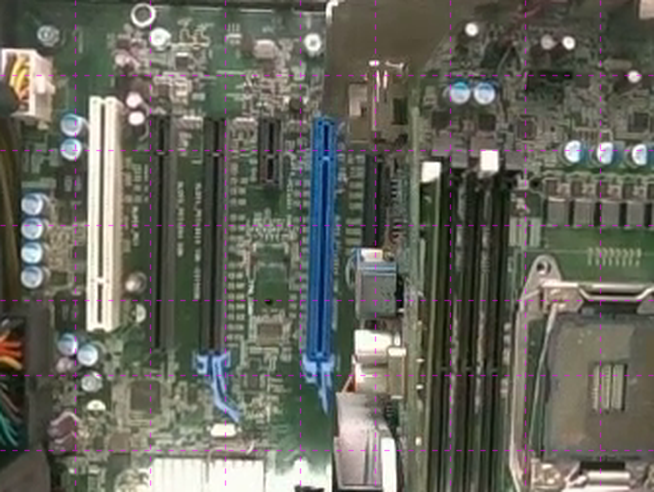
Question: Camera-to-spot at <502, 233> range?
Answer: The z-distance from the camera to the spot at <502, 233> is 0.298 m.

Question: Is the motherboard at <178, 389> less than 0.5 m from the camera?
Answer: Yes.

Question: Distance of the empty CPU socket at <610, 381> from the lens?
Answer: The empty CPU socket at <610, 381> is at a depth of 0.302 m.

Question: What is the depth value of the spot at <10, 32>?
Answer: The spot at <10, 32> has a depth from the camera of 0.292 m.

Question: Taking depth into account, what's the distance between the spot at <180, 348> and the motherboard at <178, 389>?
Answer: From the spot at <180, 348> to the motherboard at <178, 389> it is 0.016 m.

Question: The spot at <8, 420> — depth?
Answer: In camera coordinates, the spot at <8, 420> has a depth of 0.268 m.

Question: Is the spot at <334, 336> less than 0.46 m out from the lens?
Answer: Yes.

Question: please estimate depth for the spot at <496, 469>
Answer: Seen from the camera, the spot at <496, 469> lies at a depth of 0.301 m.

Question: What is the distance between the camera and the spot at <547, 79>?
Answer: The distance between the lens and the spot at <547, 79> is 0.292 m.

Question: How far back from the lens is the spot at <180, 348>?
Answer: From the viewpoint of this photo, the spot at <180, 348> is 0.297 m away.

